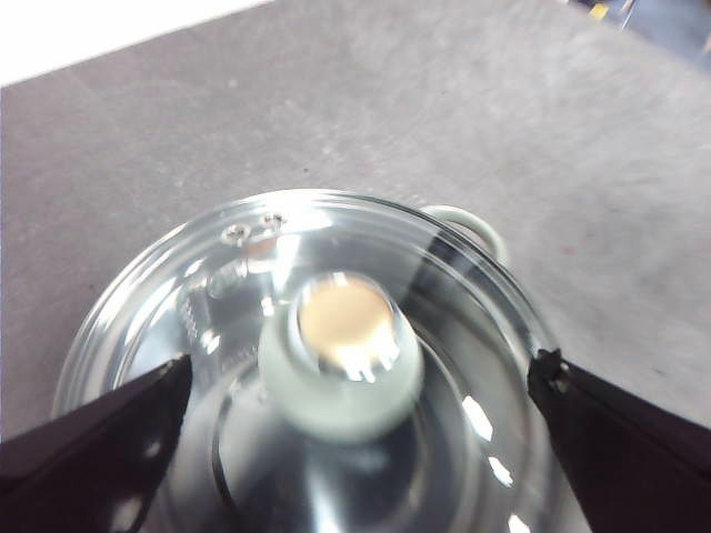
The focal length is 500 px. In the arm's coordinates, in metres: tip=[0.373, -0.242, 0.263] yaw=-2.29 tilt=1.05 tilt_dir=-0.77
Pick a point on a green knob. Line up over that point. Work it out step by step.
Green knob: pixel (339, 355)
Going straight down, the gripper lands at: (333, 526)
Gap right in the picture ~ -0.004 m
Gap up in the picture ~ 0.036 m
Picture right, in the arm's axes = (cos(yaw), sin(yaw)) = (cos(-2.29), sin(-2.29)) = (-0.659, -0.752)
Picture up, in the arm's axes = (-sin(yaw), cos(yaw)) = (0.752, -0.659)
Move = gap right * picture right + gap up * picture up = -0.004 * (-0.659, -0.752) + 0.036 * (0.752, -0.659) = (0.030, -0.021) m
New position = tip + move = (0.373, -0.242) + (0.030, -0.021) = (0.403, -0.263) m
Length of the move = sqrt(0.030**2 + (-0.021)**2) = 0.037 m
Already lined up (within 0.02 m)? 0.037 >= 0.02, so no
